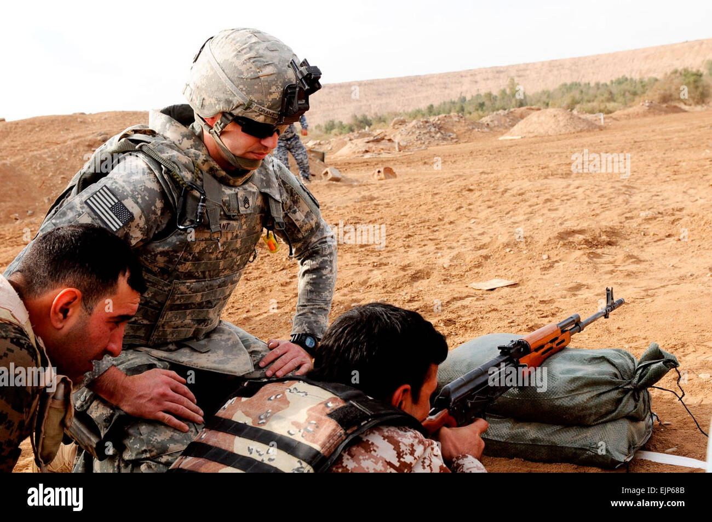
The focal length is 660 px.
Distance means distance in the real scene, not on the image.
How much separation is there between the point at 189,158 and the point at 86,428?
1259 millimetres

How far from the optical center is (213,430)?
2.11m

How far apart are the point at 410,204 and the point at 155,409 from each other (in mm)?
6973

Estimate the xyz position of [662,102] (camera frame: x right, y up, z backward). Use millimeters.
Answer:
(11547, 5985, -24859)

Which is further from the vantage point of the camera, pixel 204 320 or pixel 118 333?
pixel 204 320

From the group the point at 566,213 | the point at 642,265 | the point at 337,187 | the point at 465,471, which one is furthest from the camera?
the point at 337,187

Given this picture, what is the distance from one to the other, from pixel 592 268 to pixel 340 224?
142 inches

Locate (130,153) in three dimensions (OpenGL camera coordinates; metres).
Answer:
(-1.03, 0.49, -3.01)

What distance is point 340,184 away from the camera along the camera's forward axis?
38.7 ft

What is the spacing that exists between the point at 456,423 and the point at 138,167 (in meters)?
1.76

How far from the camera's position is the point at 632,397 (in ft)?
10.5

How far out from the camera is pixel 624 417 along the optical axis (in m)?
3.19

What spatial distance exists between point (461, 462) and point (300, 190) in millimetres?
1664

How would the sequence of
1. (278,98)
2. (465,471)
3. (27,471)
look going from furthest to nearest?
1. (27,471)
2. (278,98)
3. (465,471)

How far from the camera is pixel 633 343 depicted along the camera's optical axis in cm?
431

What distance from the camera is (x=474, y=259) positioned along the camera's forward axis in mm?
6711

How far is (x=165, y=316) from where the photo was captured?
3045 millimetres

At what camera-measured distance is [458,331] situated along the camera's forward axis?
5000mm

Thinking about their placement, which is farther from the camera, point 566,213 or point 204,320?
point 566,213

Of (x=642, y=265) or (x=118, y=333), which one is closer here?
(x=118, y=333)

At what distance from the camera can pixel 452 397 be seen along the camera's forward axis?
2711 millimetres

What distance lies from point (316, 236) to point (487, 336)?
107 centimetres

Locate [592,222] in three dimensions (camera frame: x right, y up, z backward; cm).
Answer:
(257, 42, -715)
